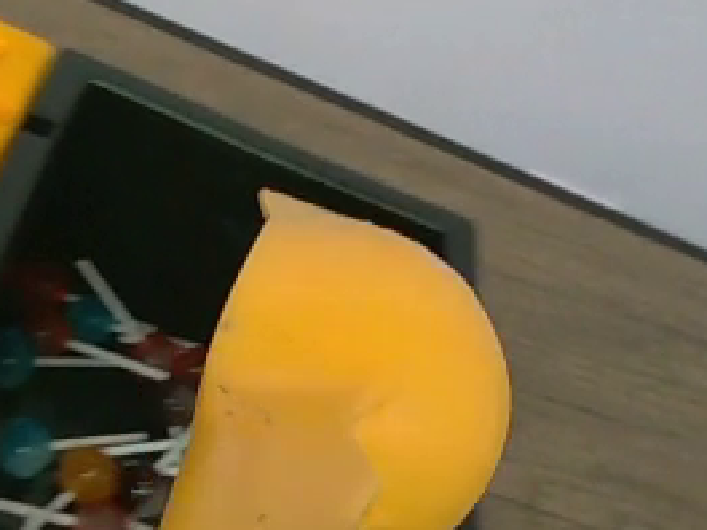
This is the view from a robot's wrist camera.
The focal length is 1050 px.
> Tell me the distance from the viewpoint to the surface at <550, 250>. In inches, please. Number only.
17.4
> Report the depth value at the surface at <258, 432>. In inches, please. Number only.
4.9
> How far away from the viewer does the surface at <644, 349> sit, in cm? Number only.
42.5
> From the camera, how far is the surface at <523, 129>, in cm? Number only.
49.8
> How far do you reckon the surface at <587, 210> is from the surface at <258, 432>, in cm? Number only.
42.1
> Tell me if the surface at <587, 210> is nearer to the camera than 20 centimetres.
no
